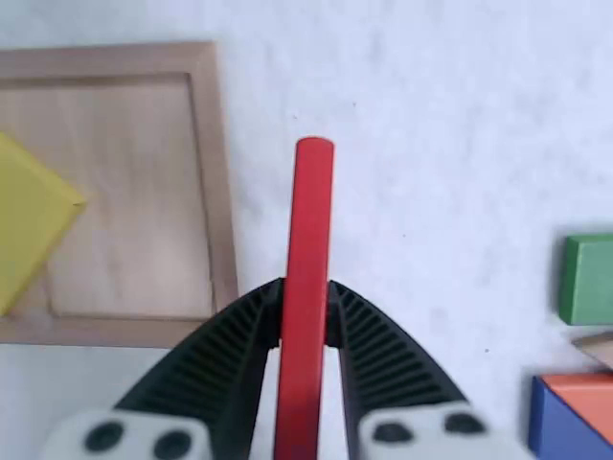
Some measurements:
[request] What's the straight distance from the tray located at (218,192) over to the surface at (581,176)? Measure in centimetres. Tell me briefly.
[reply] 14.8 centimetres or so.
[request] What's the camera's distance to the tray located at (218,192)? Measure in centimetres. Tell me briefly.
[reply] Maybe 18.4 centimetres.
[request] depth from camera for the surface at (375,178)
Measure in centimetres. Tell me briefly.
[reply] Looks like 18.2 centimetres.
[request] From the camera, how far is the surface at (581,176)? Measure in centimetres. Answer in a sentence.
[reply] I'd say 17.6 centimetres.
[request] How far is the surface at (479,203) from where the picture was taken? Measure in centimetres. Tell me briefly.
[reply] Maybe 18.1 centimetres.
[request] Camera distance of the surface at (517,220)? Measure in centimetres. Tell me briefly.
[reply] About 18.2 centimetres from the camera.
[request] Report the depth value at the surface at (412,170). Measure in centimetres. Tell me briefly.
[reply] Around 18.0 centimetres.
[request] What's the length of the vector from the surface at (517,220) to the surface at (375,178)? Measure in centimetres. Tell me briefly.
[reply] Around 6.2 centimetres.
